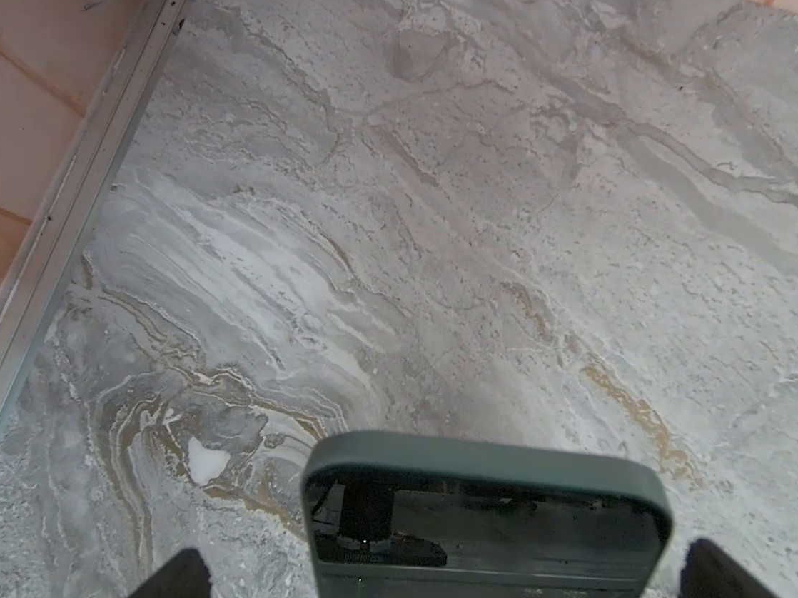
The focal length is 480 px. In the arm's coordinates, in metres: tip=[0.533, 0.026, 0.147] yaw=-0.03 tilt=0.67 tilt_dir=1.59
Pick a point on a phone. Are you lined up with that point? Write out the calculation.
Phone: pixel (484, 553)
Where the gripper would land, going straight down: (439, 576)
Gap right in the image: about 0.009 m
Gap up in the image: about 0.004 m
Image right, in the arm's axes = (cos(yaw), sin(yaw)) = (cos(-0.03), sin(-0.03)) = (1.000, -0.030)
Image up, in the arm's axes = (-sin(yaw), cos(yaw)) = (0.030, 1.000)
Move = gap right * image right + gap up * image up = 0.009 * (1.000, -0.030) + 0.004 * (0.030, 1.000) = (0.009, 0.004) m
New position = tip + move = (0.533, 0.026) + (0.009, 0.004) = (0.542, 0.030) m
Length of the move = sqrt(0.009^2 + 0.004^2) = 0.010 m
Lined up (within 0.02 m)? 0.010 < 0.02, so yes
